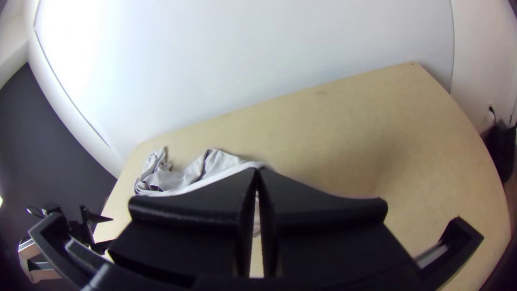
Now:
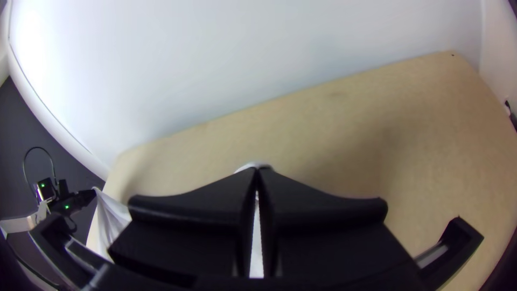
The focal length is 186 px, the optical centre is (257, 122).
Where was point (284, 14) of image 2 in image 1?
[291, 40]
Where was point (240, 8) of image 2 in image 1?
[263, 34]
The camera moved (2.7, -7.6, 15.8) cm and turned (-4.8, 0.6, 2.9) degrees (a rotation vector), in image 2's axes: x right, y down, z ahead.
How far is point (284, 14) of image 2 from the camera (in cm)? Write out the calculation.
In image 1: (291, 40)
Lens distortion: too large to triangulate
Estimated depth ~ 26.8 cm
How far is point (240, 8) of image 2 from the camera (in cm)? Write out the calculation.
In image 1: (263, 34)
Lens distortion: too large to triangulate
Estimated depth ~ 26.6 cm
